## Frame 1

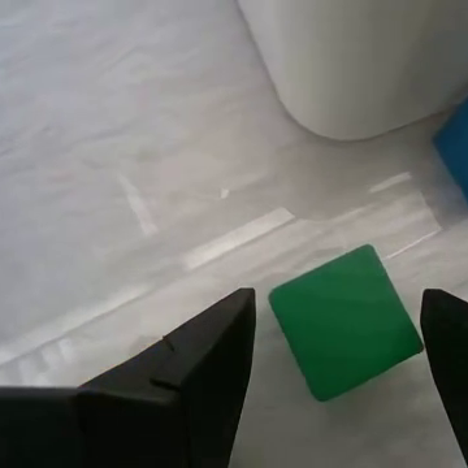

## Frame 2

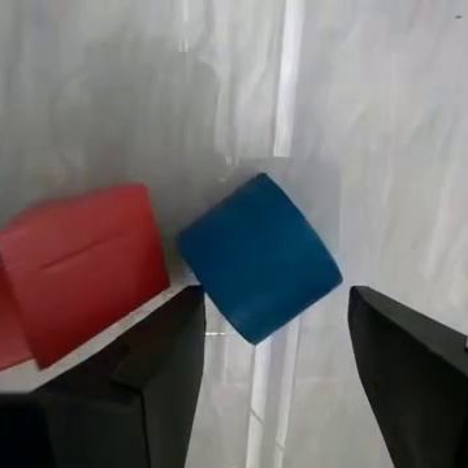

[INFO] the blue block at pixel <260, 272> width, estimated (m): 0.029
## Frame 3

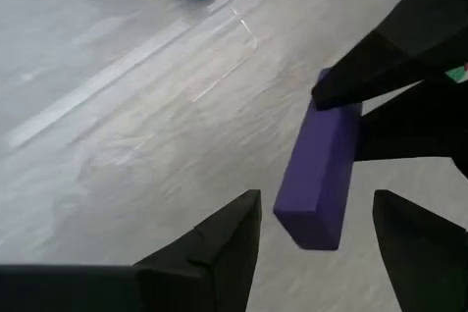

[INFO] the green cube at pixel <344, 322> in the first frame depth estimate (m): 0.105
